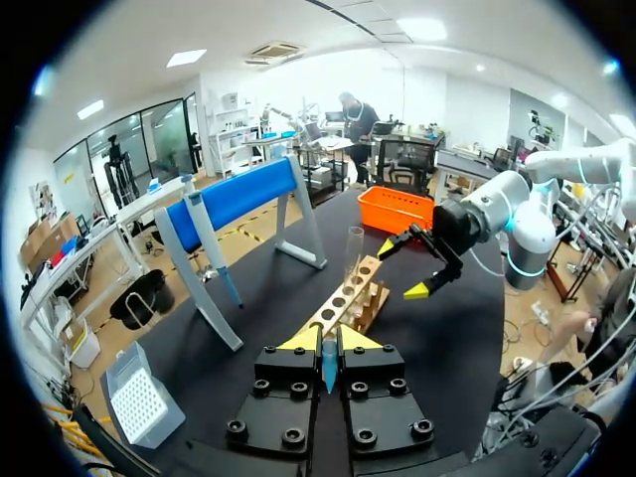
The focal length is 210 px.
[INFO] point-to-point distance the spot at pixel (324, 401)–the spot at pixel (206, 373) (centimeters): 22.3
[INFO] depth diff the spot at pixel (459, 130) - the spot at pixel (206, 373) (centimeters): 327.2
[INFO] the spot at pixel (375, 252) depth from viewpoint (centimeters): 57.4
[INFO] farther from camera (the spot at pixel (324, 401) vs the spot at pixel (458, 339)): spot at pixel (458, 339)
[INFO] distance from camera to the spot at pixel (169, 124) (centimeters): 349.0
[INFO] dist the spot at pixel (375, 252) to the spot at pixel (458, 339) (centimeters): 32.0
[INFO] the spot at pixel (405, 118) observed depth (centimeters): 416.5
